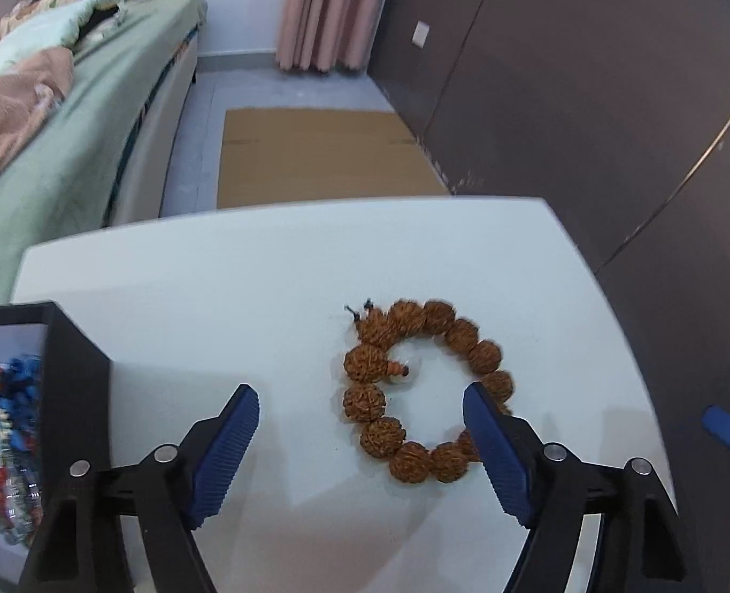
**Question:** between pixel (438, 61) and pixel (407, 238) which is further from camera
Tell me briefly.
**Answer:** Given pixel (438, 61) and pixel (407, 238), the farther one from the lens is pixel (438, 61).

**Question:** Estimate depth: pixel (459, 290). Tell me briefly.
**Answer:** From the viewpoint of this photo, pixel (459, 290) is 201 millimetres away.

**Question:** Camera-to-pixel (355, 186) range? Tell me briefly.
**Answer:** The camera is separated from pixel (355, 186) by 909 millimetres.

**Question:** Could you work out the distance between pixel (411, 425) and pixel (355, 186)? Tell me briefly.
**Answer:** Taking depth into account, pixel (411, 425) and pixel (355, 186) are 849 millimetres apart.

**Question:** Hey, which is nearer the camera, pixel (328, 171) or pixel (411, 425)? Tell me briefly.
**Answer:** The nearer to the camera, of pixel (328, 171) and pixel (411, 425), is pixel (411, 425).

